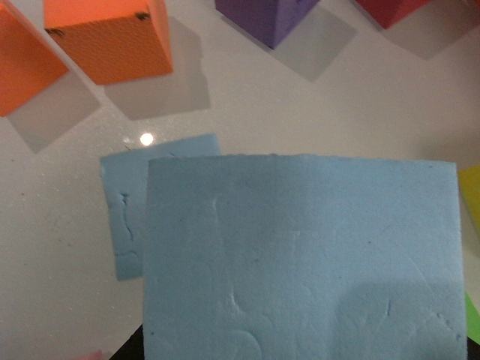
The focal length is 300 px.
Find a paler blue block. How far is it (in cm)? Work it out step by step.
Position in the image: (300, 256)
Opposite edges: (144, 257), (461, 257)
Apparent size = 461 − 144 = 317 px
Actual size ≈ 6.2 cm
Depth = focal length × actual size ÷ apparent size = 300 × 6.2 ÷ 317 = 5.9 cm
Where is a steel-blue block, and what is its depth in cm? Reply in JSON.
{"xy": [124, 203], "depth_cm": 14.3}
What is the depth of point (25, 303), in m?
0.190
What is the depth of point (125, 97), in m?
0.222
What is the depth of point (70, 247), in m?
0.197
